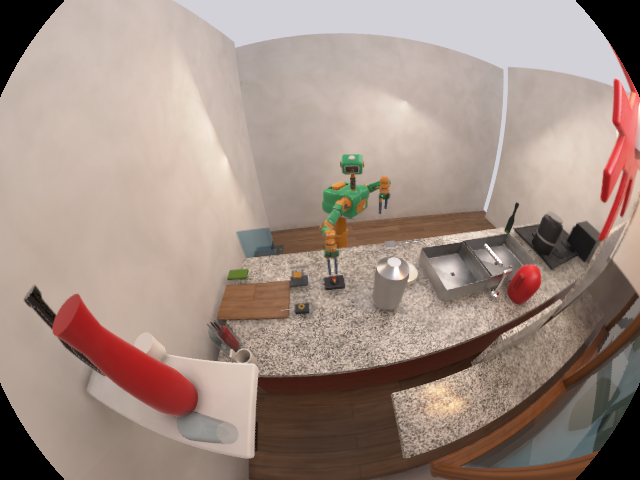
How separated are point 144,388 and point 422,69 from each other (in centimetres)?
372.7

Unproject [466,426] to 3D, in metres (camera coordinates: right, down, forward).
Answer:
(0.620, 0.790, 0.483)

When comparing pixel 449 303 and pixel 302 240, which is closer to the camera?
pixel 449 303

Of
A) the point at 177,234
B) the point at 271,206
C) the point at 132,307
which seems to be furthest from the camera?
the point at 271,206

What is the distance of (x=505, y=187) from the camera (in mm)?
2660

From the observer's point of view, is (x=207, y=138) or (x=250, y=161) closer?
(x=207, y=138)

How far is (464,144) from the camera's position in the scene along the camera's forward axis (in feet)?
9.060

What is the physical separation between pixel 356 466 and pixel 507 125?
4.867 m

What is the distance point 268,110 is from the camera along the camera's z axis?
2.424m

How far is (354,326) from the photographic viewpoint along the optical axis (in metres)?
1.090

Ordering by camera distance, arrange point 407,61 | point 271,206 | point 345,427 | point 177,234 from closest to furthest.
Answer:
point 177,234, point 345,427, point 407,61, point 271,206

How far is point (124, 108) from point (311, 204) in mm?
2932

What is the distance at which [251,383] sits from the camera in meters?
0.355

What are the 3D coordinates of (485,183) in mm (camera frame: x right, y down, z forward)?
(3298, -1126, 3201)

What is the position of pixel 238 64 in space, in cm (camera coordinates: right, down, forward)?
(-108.0, -232.5, 196.8)

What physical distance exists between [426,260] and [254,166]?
2363 mm

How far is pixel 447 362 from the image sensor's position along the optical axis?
137.2 centimetres

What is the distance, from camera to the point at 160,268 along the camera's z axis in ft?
2.625

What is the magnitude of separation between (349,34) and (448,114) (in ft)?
6.243

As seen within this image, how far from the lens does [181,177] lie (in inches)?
40.15

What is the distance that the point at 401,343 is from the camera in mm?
964

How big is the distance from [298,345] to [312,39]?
10.681 ft

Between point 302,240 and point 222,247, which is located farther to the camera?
point 302,240
